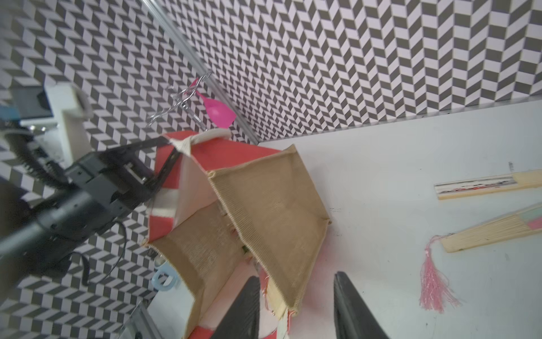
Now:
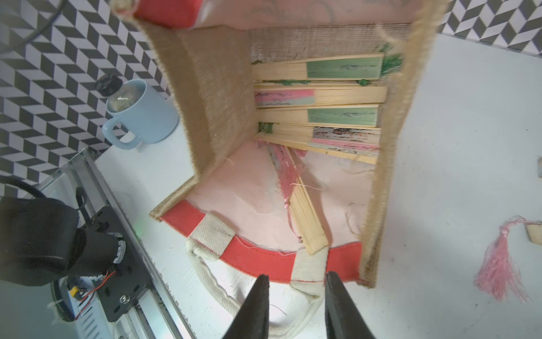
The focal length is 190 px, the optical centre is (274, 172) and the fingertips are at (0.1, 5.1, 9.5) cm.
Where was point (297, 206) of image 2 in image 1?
[271, 292]
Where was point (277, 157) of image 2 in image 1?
[258, 265]
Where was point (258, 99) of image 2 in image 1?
[235, 233]
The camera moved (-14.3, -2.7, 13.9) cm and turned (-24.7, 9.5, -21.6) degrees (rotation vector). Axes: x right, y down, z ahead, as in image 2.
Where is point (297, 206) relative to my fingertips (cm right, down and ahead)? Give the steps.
In image 1: (271, 292)
Lens distortion: small
With the camera's turn undone = (271, 292) rotated by (24.7, -9.5, 21.6) degrees = (217, 187)
Shift in x = 217 - 297 = -80 px
Pixels from centre = 217 - 274 = -57 px
Depth = (focal length · move right - pixels from centre · move ahead) / shift = (190 · (-14.3) - (-57) · 13.9) / (-80) = (-2717 - (-792.3)) / (-80) = -1924.7 / (-80) = 24.1 cm
Right of the camera ≈ 3.0 cm
Down from the camera ≈ 4.1 cm
From the fingertips = (right, down, depth) - fingertips = (3.0, 4.1, 24.1) - (0.1, 5.1, 9.5) = (2.9, -1.0, 14.6) cm
If I closed now, would that point be between the fingertips? no
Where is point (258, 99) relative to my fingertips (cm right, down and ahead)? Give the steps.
In image 1: (235, 233)
Lens distortion: small
With the camera's turn undone = (235, 233) rotated by (24.7, -9.5, 21.6) degrees = (197, 126)
Shift in x = 197 - 258 = -61 px
Pixels from centre = 197 - 274 = -77 px
Depth = (focal length · move right - pixels from centre · move ahead) / shift = (190 · (-14.3) - (-77) · 13.9) / (-61) = (-2717 - (-1070.3)) / (-61) = -1646.7 / (-61) = 27.0 cm
Right of the camera ≈ -2.3 cm
Down from the camera ≈ -9.6 cm
From the fingertips = (right, down, depth) - fingertips = (-2.3, -9.6, 27.0) - (0.1, 5.1, 9.5) = (-2.4, -14.7, 17.5) cm
If I closed now, would that point be between the fingertips? no
